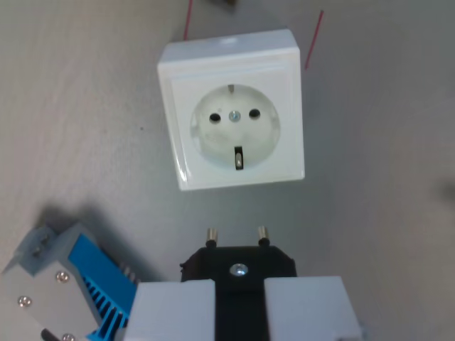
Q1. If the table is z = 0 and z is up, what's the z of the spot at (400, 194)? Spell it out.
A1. Zero centimetres.

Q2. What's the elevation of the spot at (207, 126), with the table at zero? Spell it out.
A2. Four centimetres.

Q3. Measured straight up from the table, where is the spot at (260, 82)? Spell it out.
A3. Five centimetres.

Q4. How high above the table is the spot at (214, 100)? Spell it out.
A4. Four centimetres.

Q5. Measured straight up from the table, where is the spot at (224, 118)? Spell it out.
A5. Three centimetres.

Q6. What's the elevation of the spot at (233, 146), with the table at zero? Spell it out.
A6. Four centimetres.

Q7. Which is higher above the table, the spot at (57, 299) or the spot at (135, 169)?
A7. The spot at (57, 299).

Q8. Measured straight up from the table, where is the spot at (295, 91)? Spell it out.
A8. Five centimetres.

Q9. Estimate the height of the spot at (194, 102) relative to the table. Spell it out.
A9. Five centimetres.

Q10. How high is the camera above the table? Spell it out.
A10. Twenty-two centimetres.

